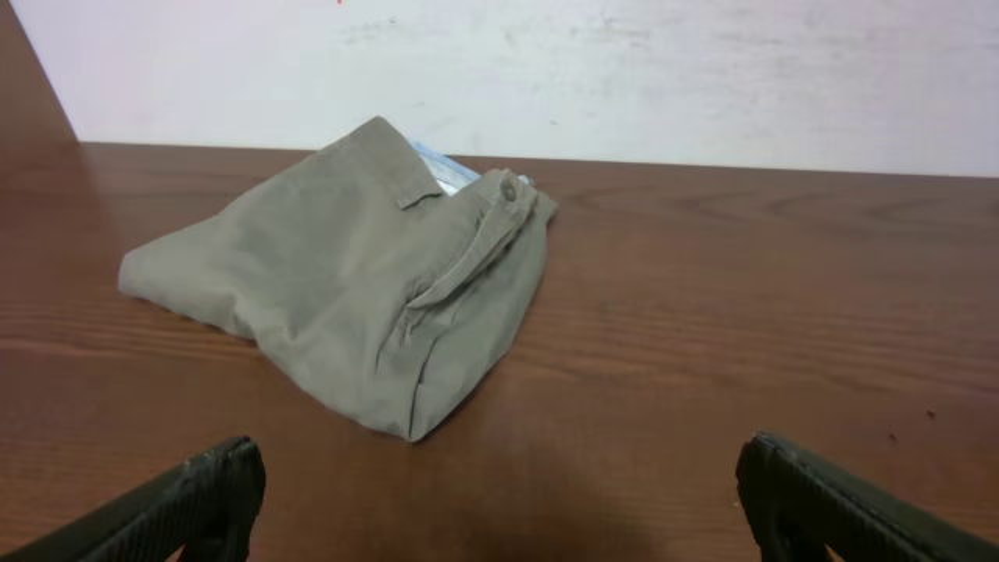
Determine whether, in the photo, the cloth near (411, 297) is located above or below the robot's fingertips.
The cloth near (411, 297) appears above the robot's fingertips in the photo.
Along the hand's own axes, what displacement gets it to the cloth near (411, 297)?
It's 0.06 meters to the left, 0.07 meters down and 0.21 meters forward in the gripper's frame.
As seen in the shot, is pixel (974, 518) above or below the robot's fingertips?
In the shot, pixel (974, 518) is below the robot's fingertips.
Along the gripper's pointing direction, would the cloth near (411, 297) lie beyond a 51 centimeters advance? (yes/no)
No.
